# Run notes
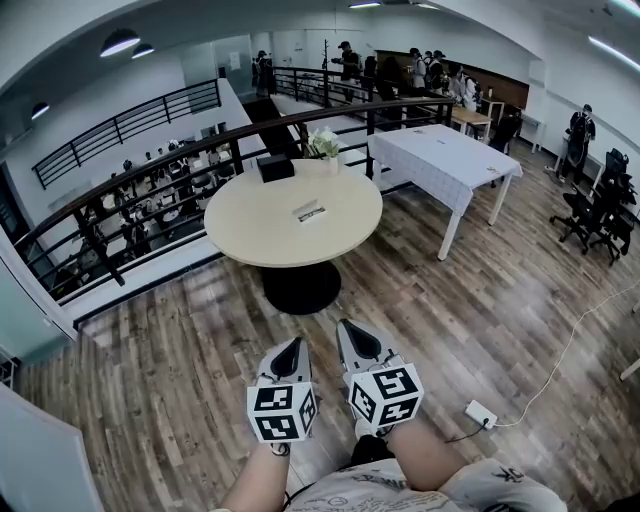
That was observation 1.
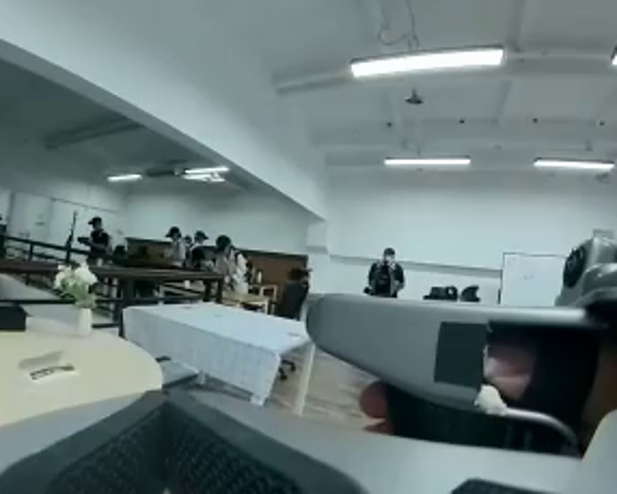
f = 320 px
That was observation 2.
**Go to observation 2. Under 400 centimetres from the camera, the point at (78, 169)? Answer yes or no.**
No.

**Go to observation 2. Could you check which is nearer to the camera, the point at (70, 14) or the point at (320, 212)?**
point at (70, 14)

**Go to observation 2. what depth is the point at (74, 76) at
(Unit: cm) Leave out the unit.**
138

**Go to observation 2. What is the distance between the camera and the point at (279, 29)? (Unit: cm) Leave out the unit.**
302

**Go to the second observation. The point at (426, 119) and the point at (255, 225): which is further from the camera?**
point at (255, 225)

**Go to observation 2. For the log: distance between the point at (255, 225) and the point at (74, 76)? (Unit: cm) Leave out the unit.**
538

